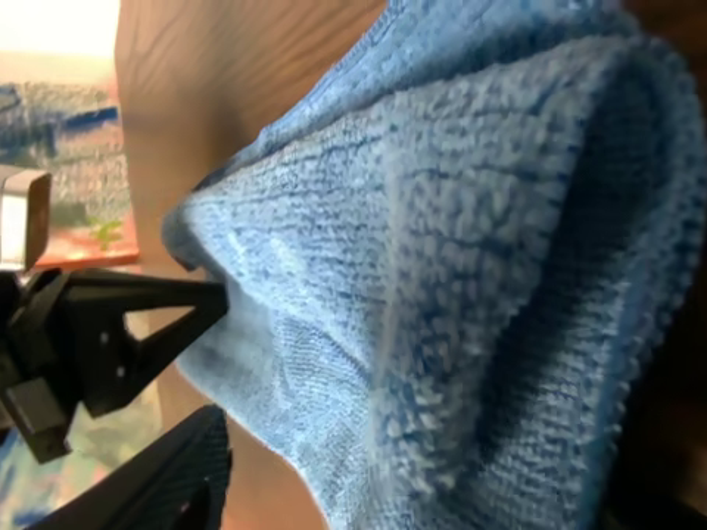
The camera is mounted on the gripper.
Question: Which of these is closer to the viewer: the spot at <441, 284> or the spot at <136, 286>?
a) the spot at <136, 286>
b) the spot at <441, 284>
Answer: b) the spot at <441, 284>

